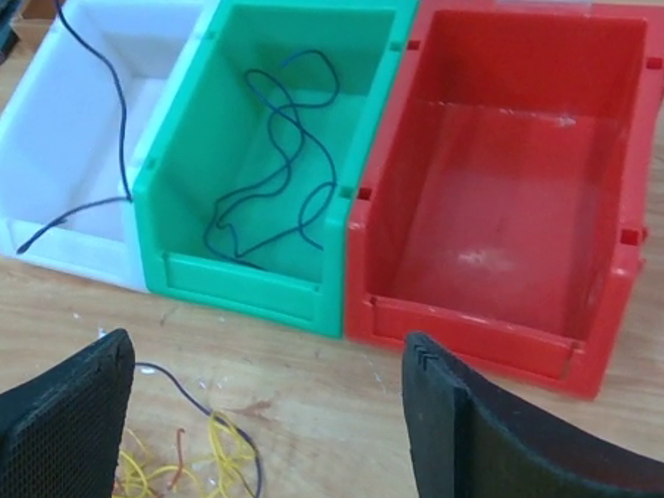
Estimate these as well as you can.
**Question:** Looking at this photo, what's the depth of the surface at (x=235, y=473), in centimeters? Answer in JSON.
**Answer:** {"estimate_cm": 33.4}

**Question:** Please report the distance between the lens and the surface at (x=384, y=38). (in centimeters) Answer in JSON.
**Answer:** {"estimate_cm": 36.7}

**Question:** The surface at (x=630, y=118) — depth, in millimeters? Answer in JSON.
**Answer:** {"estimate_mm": 297}

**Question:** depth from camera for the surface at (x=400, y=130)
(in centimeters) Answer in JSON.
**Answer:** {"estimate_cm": 31.6}

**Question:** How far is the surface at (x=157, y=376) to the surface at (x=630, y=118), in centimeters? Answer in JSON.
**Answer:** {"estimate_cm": 28.6}

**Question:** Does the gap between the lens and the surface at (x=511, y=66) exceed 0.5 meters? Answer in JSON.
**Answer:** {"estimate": false}

